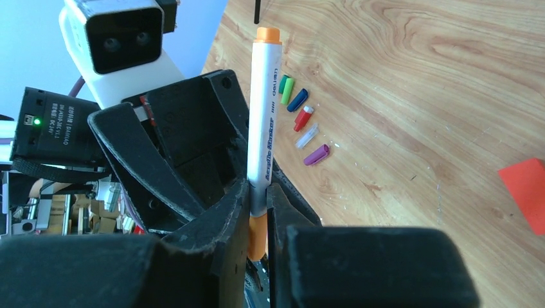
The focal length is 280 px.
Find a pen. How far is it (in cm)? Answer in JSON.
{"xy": [267, 44], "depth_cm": 11.5}
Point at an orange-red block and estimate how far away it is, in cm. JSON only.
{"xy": [523, 176], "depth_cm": 20.0}
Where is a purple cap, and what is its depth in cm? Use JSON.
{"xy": [321, 153], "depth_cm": 36.3}
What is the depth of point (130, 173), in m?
0.154
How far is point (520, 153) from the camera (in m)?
0.213
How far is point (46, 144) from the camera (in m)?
0.189
